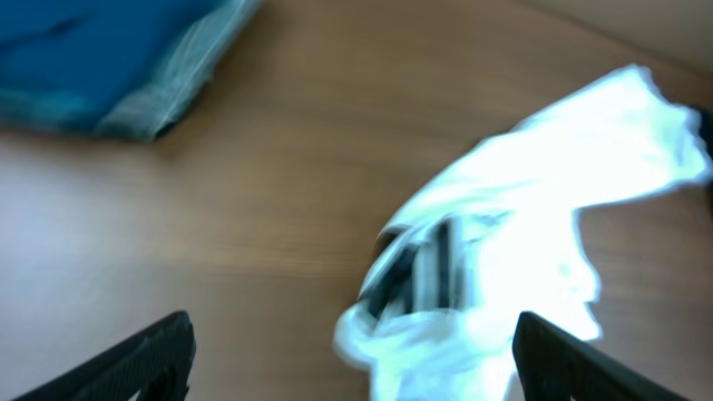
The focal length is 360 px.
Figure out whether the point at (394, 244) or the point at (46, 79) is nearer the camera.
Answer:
For the point at (46, 79) versus the point at (394, 244), closer to the camera is the point at (46, 79).
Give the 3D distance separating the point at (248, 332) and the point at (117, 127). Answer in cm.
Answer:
The distance from the point at (248, 332) to the point at (117, 127) is 17.9 centimetres.
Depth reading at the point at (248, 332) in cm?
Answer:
From the lens, the point at (248, 332) is about 27.8 centimetres away.
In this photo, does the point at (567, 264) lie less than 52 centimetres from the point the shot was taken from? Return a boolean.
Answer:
True
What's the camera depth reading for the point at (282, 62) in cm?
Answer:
The point at (282, 62) appears at a camera distance of 34.0 centimetres.
